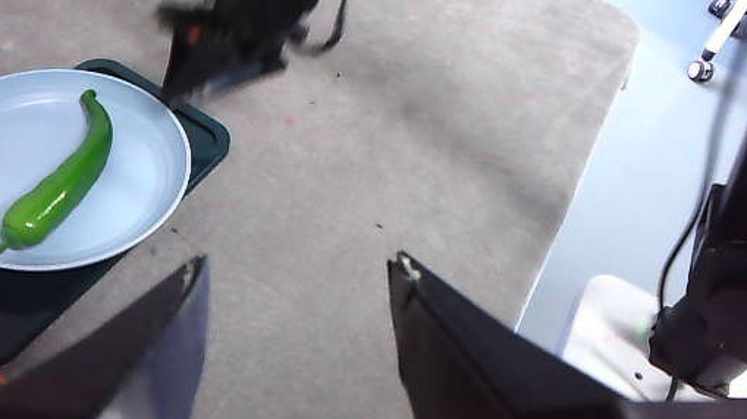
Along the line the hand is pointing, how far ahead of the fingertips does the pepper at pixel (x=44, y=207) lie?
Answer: 31.6 cm forward.
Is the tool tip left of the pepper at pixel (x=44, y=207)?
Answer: nope
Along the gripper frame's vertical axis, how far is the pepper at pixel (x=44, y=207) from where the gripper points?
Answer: 14.0 cm down.
